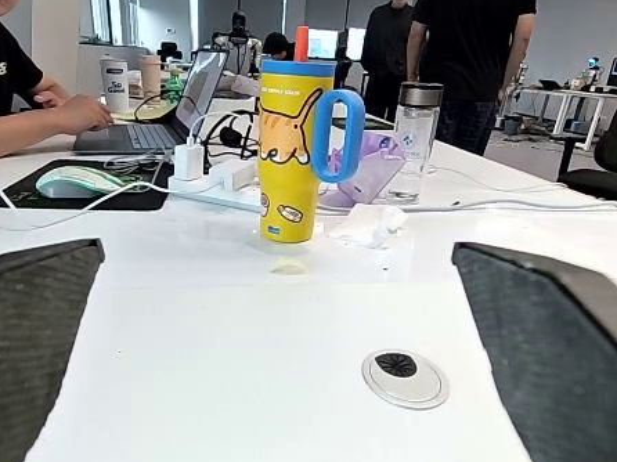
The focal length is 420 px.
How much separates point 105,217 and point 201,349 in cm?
30.8

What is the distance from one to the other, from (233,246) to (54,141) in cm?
66.8

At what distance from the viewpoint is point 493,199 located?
74.1 centimetres

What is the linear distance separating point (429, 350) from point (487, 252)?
0.279 m

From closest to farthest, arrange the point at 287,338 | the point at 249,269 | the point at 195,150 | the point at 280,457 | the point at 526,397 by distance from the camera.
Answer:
the point at 526,397 < the point at 280,457 < the point at 287,338 < the point at 249,269 < the point at 195,150

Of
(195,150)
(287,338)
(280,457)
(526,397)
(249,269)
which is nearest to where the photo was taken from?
(526,397)

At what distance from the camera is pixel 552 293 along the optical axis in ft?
0.222

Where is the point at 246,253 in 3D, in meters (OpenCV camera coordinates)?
(-0.070, 0.026, 0.472)

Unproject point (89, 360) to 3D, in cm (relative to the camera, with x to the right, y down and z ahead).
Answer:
(-15.5, 9.2, 28.7)

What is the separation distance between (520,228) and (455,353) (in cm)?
35.2

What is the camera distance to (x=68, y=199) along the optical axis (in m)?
0.574

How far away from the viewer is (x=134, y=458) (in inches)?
8.79

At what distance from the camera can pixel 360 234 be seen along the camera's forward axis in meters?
0.544

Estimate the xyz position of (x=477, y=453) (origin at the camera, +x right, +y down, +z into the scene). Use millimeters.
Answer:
(97, 129, 255)

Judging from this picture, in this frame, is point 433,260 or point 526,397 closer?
point 526,397

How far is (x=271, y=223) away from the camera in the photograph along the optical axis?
507mm

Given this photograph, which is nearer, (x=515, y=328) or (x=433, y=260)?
(x=515, y=328)

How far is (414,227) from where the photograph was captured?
599 mm

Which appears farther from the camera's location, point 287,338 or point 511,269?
point 287,338

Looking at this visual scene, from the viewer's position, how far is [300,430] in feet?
0.836

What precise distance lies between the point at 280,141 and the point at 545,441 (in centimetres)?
42.0

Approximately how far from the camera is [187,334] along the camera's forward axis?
0.327 metres

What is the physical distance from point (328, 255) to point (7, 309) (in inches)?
17.04
